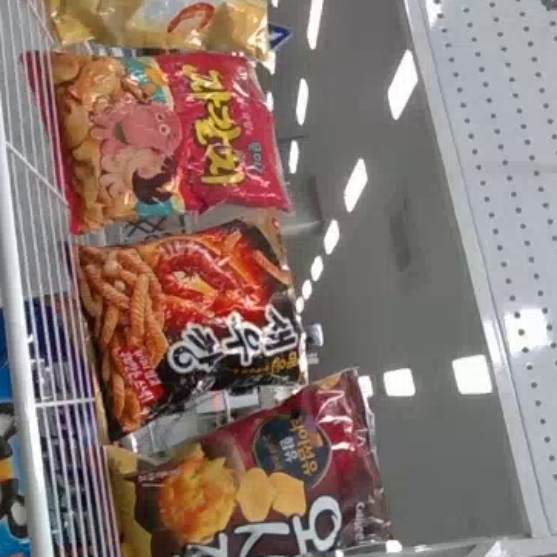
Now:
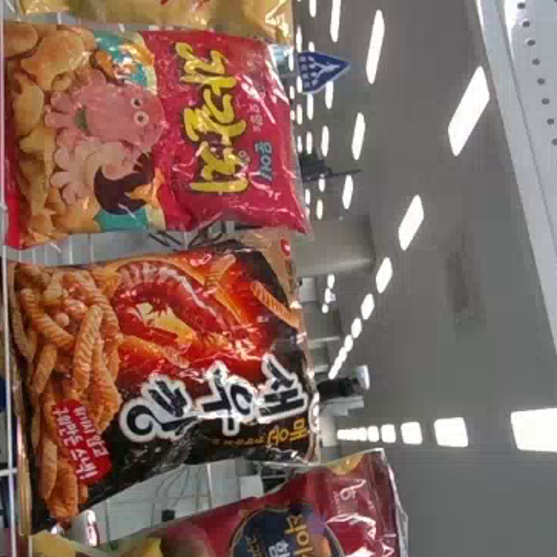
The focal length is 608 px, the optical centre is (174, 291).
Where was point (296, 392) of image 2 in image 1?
[290, 332]
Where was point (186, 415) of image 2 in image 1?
[215, 351]
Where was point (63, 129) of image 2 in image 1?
[106, 141]
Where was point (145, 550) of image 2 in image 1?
[190, 451]
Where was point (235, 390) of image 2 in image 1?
[247, 332]
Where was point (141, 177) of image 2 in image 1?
[167, 175]
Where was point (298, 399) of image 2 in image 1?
[291, 337]
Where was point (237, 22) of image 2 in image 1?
[225, 43]
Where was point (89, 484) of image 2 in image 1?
[148, 405]
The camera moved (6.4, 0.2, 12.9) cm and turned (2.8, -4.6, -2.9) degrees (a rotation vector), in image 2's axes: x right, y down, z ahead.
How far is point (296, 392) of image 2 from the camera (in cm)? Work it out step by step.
In image 1: (290, 332)
Lens distortion: small
Corrected for the turn = (290, 332) rotated by (-2.8, 4.6, 2.9) degrees = (339, 370)
Shift in x = 339 − 296 = 43 px
Pixels from centre = 339 − 174 = 165 px
Depth = (focal length × move right − pixels from centre × move ahead) ÷ shift = (608 × 6.4 − 165 × 12.9) ÷ 43 = (3891.2 − 2128.5) ÷ 43 = 1762.7 ÷ 43 = 41.0 cm
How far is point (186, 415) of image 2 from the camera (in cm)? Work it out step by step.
In image 1: (215, 351)
Lens distortion: small
Corrected for the turn = (215, 351) rotated by (-2.8, 4.6, 2.9) degrees = (261, 385)
Shift in x = 261 − 186 = 75 px
Pixels from centre = 261 − 174 = 87 px
Depth = (focal length × move right − pixels from centre × move ahead) ÷ shift = (608 × 6.4 − 87 × 12.9) ÷ 75 = (3891.2 − 1122.3) ÷ 75 = 2768.9 ÷ 75 = 36.9 cm
